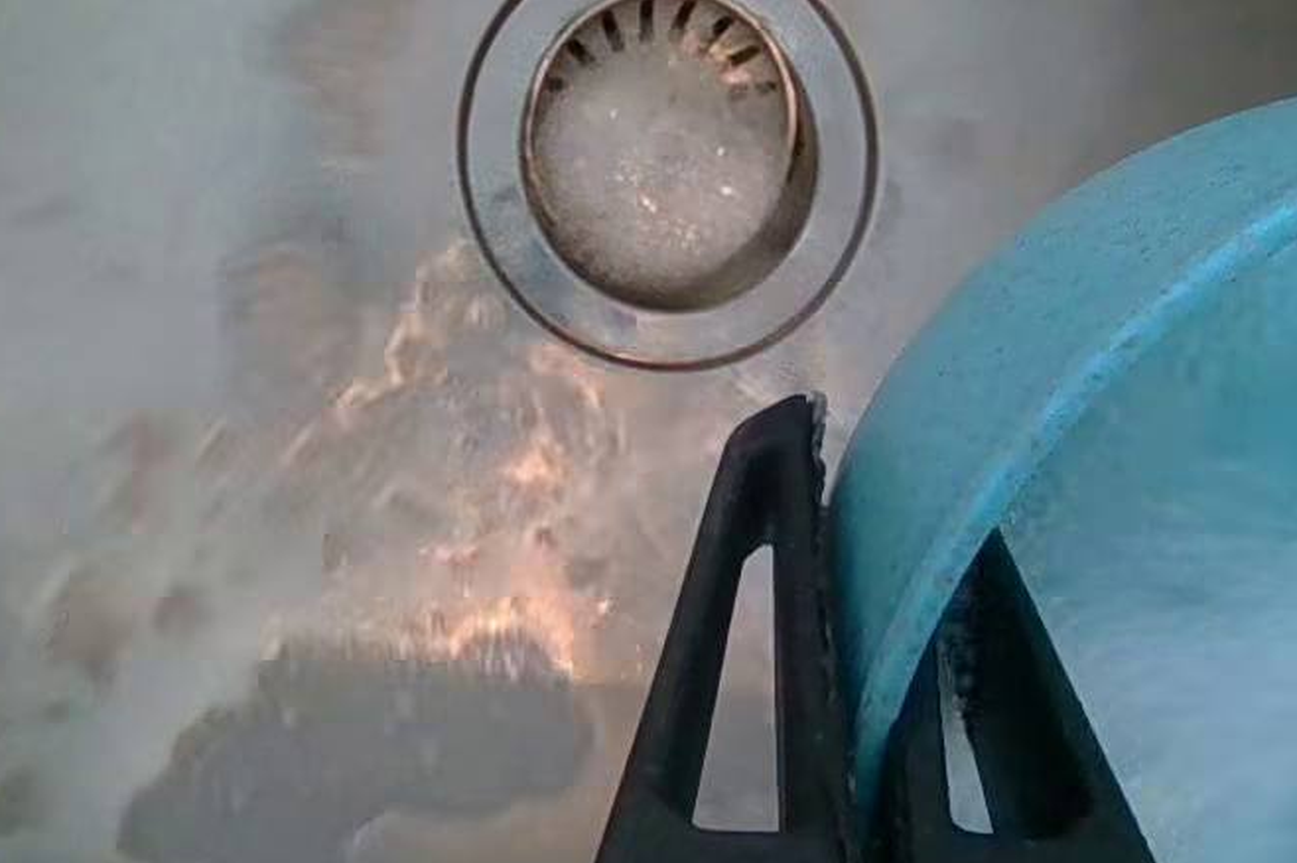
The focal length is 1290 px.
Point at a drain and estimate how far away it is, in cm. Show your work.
Position in the image: (669, 129)
Edges: (460, 149), (872, 149)
Size in the image = 872 - 460 = 412 px
Actual size ≈ 11.4 cm
Distance from the camera = focal length * actual size / size in the image = 1290 * 11.4 / 412 = 35.7 cm
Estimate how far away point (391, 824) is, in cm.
34.9
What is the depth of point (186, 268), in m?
0.308
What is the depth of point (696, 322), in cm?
35.3
